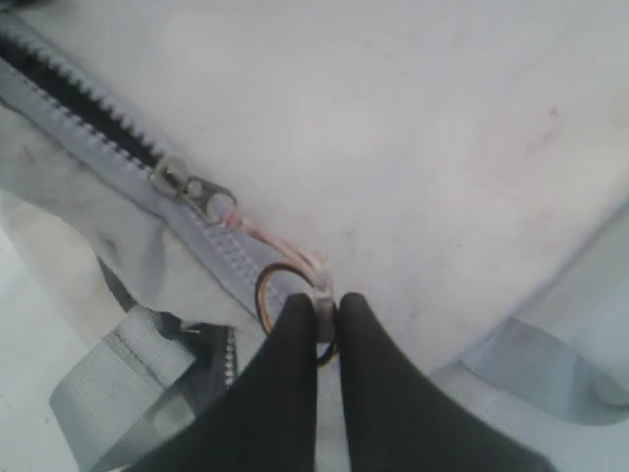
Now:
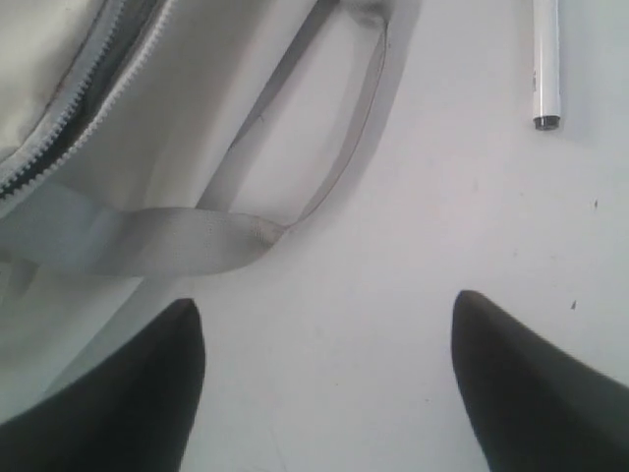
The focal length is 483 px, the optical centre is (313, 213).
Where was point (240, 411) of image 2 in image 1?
out of view
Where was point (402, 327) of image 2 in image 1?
out of view
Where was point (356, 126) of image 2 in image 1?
out of view
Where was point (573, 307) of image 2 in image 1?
out of view
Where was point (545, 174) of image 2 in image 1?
out of view
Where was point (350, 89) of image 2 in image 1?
out of view
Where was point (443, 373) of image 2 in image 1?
out of view
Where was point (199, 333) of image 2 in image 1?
on the gripper
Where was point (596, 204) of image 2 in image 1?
out of view
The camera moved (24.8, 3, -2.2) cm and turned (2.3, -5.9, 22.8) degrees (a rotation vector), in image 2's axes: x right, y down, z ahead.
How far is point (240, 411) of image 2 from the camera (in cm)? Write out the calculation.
Same point in image 1: out of view, so can't triangulate
Depth by eye ≈ 28.4 cm
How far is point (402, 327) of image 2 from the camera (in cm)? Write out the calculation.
Same point in image 1: out of view, so can't triangulate
Depth by eye ≈ 28.2 cm
